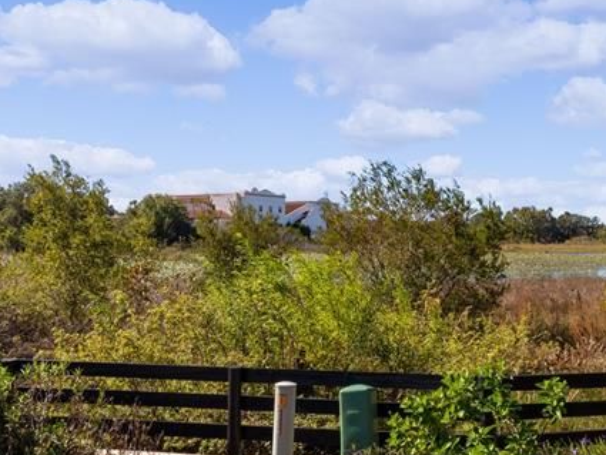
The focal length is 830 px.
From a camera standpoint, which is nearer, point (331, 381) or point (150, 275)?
point (331, 381)

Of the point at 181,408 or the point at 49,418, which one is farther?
the point at 181,408

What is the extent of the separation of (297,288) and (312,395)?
1.35 meters

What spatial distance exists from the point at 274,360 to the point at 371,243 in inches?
276

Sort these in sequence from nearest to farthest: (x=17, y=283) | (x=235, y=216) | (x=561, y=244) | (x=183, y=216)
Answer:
1. (x=17, y=283)
2. (x=235, y=216)
3. (x=183, y=216)
4. (x=561, y=244)

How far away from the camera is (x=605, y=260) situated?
38.3m

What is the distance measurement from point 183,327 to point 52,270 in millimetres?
4847

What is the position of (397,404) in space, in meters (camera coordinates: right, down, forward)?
(0.91, 1.70, 7.83)

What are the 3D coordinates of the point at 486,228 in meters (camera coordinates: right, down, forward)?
(3.72, 0.03, 16.31)

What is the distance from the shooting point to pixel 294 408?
745 cm

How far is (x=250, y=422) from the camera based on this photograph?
965 centimetres

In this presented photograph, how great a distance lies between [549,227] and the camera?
56.3m

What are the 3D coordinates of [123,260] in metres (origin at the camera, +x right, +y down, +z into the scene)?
(-3.13, 0.60, 15.44)

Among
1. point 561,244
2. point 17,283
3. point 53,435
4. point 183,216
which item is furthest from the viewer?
point 561,244

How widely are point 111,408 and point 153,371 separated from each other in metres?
0.55

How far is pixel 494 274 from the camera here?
16615mm

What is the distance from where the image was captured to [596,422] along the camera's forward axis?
31.3 feet

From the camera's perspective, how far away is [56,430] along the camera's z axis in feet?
23.1

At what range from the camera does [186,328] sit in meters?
10.6

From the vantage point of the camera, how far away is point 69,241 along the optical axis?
15053mm

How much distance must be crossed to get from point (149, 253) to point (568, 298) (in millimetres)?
8736

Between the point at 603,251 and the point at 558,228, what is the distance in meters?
10.2

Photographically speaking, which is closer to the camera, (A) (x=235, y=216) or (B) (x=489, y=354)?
(B) (x=489, y=354)
